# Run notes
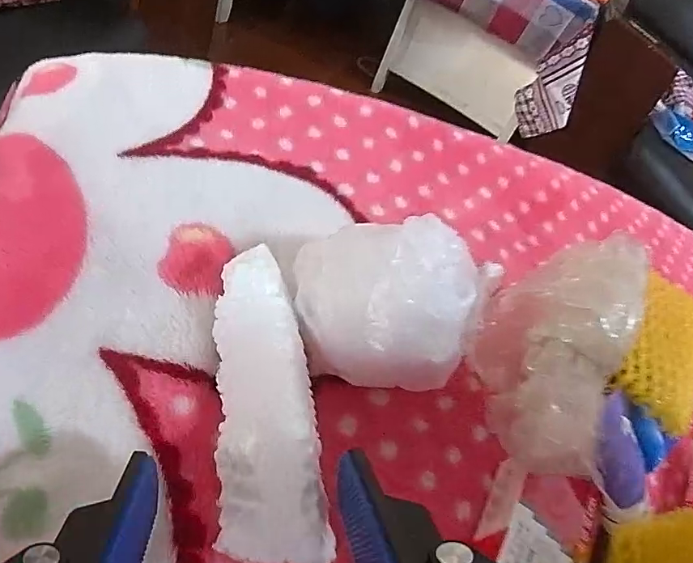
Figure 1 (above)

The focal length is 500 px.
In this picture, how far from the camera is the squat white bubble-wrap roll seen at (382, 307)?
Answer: The squat white bubble-wrap roll seen at (382, 307) has a depth from the camera of 0.144 m.
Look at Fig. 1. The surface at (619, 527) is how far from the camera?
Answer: Measured from the camera, the surface at (619, 527) is 0.140 m away.
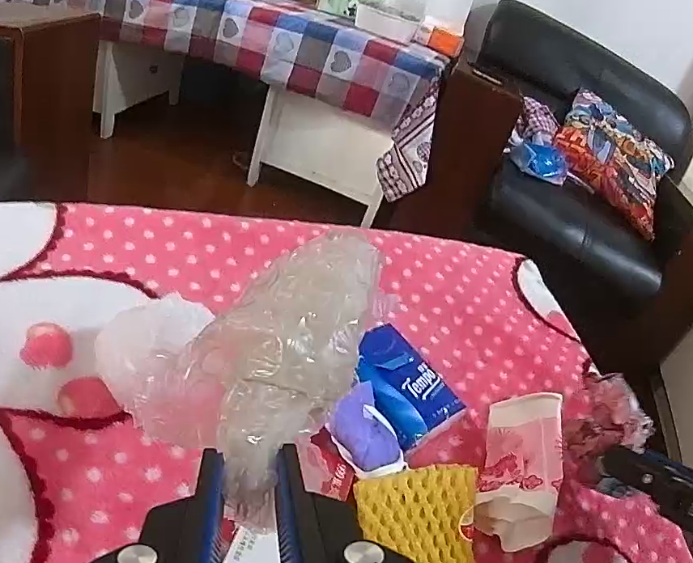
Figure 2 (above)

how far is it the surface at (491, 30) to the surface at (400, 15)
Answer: The vector from the surface at (491, 30) to the surface at (400, 15) has a length of 0.367 m.
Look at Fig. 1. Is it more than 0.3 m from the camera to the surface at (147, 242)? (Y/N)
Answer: N
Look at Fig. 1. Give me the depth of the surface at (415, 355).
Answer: Seen from the camera, the surface at (415, 355) lies at a depth of 0.146 m.
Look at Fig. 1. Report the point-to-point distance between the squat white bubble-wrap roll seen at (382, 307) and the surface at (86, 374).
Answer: distance from the squat white bubble-wrap roll seen at (382, 307) to the surface at (86, 374) is roughly 0.093 m
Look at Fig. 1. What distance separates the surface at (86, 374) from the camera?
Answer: From the look of it, the surface at (86, 374) is 0.138 m from the camera.
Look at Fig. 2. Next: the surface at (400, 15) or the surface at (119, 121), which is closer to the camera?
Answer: Of the surface at (119, 121) and the surface at (400, 15), the one nearer the lens is the surface at (400, 15).
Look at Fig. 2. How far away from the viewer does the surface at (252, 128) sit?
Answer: The surface at (252, 128) lies at roughly 1.785 m from the camera.
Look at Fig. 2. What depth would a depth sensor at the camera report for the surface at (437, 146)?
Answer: The picture puts the surface at (437, 146) at a depth of 1.135 m.
